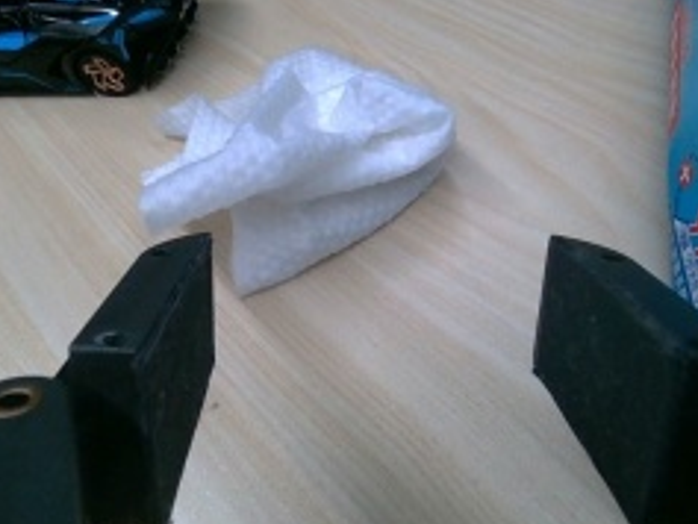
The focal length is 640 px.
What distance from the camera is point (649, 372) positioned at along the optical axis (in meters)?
0.075

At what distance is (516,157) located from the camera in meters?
0.200

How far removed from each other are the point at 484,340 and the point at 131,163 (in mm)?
136

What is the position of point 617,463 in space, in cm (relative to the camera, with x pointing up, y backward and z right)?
(-2.5, -8.2, 3.3)

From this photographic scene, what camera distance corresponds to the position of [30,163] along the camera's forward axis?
0.748 ft

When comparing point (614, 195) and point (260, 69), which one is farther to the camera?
point (260, 69)

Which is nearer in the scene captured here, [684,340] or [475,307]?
[684,340]

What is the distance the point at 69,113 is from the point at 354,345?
0.156 metres

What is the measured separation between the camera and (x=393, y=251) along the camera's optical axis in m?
0.185

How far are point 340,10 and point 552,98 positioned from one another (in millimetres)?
98

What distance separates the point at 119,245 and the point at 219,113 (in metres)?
0.053

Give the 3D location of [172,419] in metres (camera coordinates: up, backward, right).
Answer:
(-0.019, -0.079, -0.022)

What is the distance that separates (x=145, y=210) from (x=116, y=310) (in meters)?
0.087

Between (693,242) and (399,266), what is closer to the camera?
(693,242)

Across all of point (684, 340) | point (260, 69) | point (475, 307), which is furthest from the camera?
point (260, 69)

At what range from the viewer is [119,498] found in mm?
73

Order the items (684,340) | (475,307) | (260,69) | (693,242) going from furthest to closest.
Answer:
(260,69) → (475,307) → (693,242) → (684,340)

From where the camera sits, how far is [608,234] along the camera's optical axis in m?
0.180

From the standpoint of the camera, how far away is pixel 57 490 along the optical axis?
0.174 ft

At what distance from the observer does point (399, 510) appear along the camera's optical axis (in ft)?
0.474

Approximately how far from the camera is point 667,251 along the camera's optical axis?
0.174 m

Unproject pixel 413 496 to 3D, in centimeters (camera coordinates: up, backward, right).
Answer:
(-5.2, -14.6, 1.4)

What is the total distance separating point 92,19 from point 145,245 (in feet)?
0.327
